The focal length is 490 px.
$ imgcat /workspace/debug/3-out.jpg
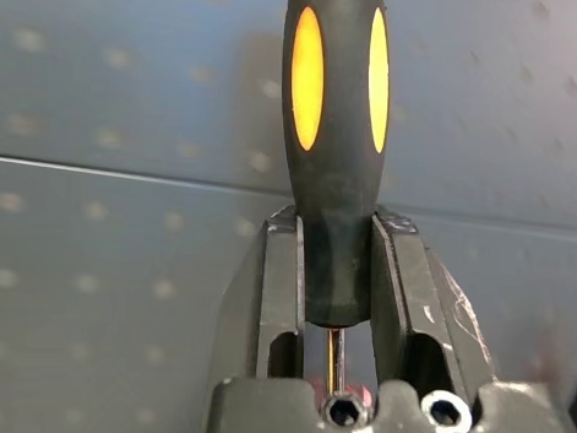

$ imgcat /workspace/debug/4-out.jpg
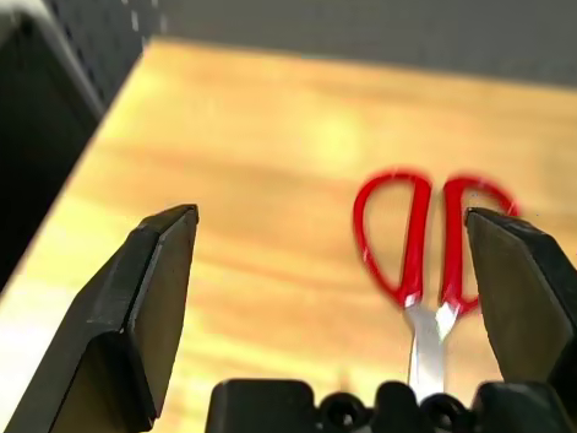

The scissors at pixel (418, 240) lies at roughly 0.266 meters from the camera.
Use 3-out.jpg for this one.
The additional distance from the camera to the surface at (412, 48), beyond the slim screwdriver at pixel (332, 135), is 0.061 meters.
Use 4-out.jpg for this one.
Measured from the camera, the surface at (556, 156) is 0.291 meters away.
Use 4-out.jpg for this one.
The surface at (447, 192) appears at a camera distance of 0.280 meters.
